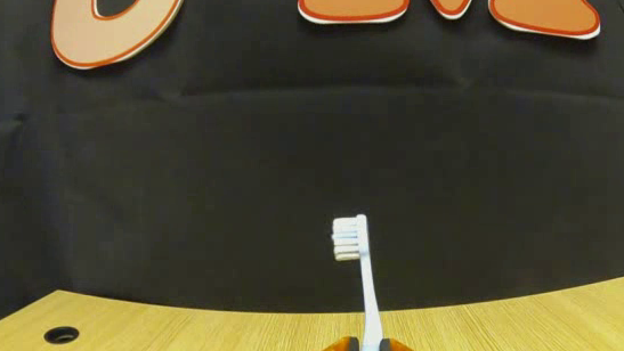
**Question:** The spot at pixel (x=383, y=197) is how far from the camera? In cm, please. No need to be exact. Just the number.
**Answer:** 41

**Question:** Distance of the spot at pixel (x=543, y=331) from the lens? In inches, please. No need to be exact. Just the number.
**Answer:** 13

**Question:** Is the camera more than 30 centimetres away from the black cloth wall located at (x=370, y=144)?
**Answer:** Yep.

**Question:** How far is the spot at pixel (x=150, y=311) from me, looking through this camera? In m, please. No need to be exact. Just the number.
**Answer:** 0.47

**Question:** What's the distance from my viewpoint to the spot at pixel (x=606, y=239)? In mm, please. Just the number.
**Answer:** 390

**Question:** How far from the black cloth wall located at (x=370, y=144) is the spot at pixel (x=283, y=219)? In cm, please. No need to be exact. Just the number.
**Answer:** 14

